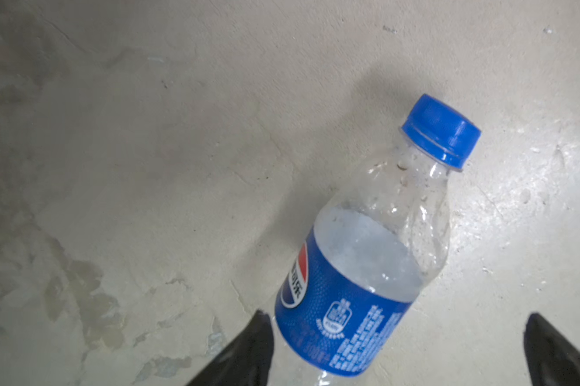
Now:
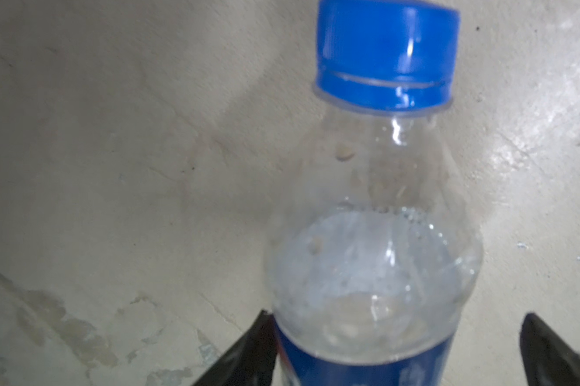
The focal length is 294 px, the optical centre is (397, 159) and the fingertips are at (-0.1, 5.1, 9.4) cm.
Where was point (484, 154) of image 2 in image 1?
[467, 199]
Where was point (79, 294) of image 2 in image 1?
[122, 269]
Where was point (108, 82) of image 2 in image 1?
[230, 110]
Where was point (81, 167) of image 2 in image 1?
[181, 163]
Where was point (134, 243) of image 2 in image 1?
[195, 229]
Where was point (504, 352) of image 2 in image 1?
[463, 363]
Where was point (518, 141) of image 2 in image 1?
[489, 194]
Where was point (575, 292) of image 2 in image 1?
[519, 313]
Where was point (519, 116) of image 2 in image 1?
[490, 178]
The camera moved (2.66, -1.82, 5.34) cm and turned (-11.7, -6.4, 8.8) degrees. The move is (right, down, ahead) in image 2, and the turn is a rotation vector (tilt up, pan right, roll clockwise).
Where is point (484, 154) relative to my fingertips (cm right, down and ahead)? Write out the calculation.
Match in image 1: (467, 199)
Lens distortion: small, but non-square pixels can throw off triangulation
Depth ≈ 10.8 cm
Right of the camera = (x - centre x) × depth / focal length = (484 - 397) × 10.8 / 294 = 3.2 cm
Down from the camera = (y - centre y) × depth / focal length = (154 - 159) × 10.8 / 294 = -0.2 cm
From the fingertips = (right, down, depth) - fingertips = (3.2, -0.2, 10.8) - (-0.1, 5.1, 9.4) = (3.3, -5.3, 1.4) cm
Between the fingers? no
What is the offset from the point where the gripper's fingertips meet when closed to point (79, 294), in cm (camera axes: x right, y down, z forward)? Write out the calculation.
Match in image 1: (122, 269)
Lens distortion: small
Corrected for the turn = (122, 269) rotated by (11.7, 6.4, -8.8) degrees = (204, 231)
Parallax in x = 204 - 79 = 125 px
Pixels from centre = 204 - 397 = -193 px
Depth = (focal length × move right - pixels from centre × move ahead) / parallax = (294 × 2.66 - (-193) × 5.34) / 125 = (782.04 - (-1030.62)) / 125 = 1812.66 / 125 = 14.5 cm
Right of the camera ≈ -15.7 cm
Down from the camera ≈ 6.3 cm
From the fingertips = (right, down, depth) - fingertips = (-15.7, 6.3, 14.5) - (-0.1, 5.1, 9.4) = (-15.6, 1.2, 5.1) cm
Between the fingers? no
